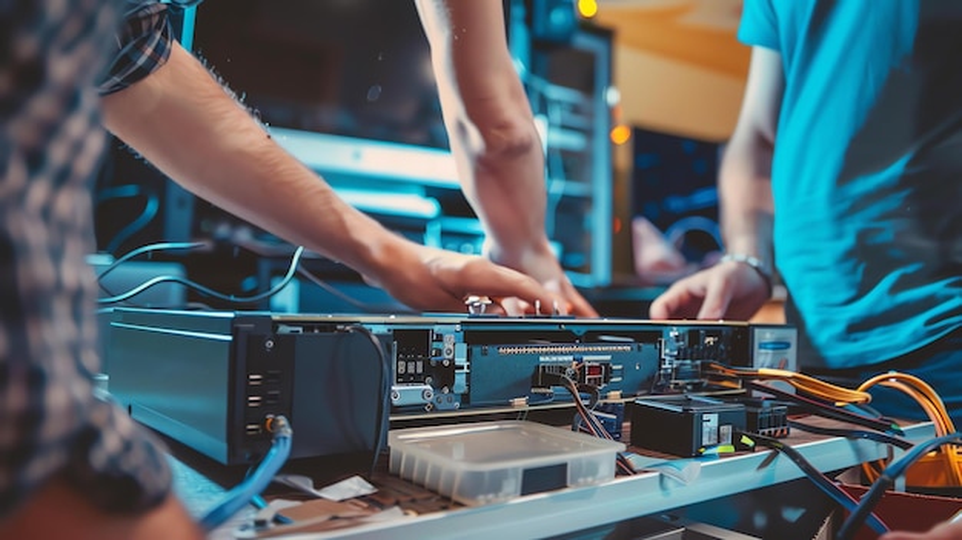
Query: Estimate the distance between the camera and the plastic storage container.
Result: 0.768 m
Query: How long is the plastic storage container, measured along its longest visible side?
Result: 0.178 m
